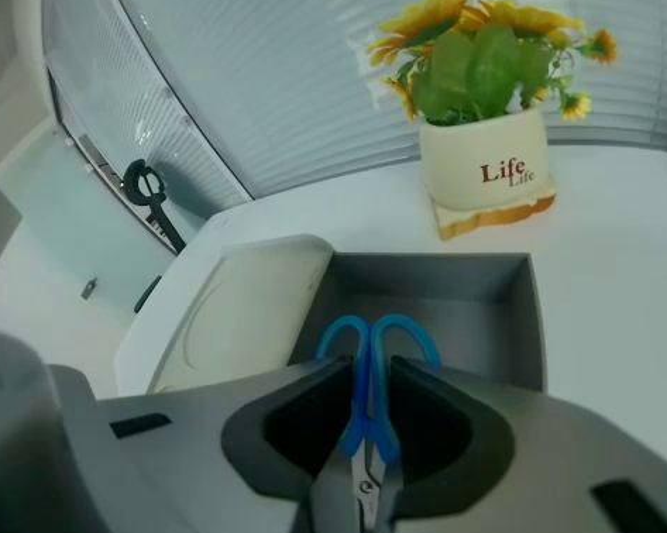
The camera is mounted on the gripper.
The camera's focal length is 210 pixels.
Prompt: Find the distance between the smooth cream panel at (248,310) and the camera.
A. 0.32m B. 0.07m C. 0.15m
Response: C.

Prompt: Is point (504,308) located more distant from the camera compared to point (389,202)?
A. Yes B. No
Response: B.

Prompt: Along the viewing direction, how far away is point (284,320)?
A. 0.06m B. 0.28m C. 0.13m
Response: C.

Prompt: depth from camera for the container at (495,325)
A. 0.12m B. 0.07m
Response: A.

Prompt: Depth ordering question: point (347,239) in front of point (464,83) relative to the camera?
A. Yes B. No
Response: B.

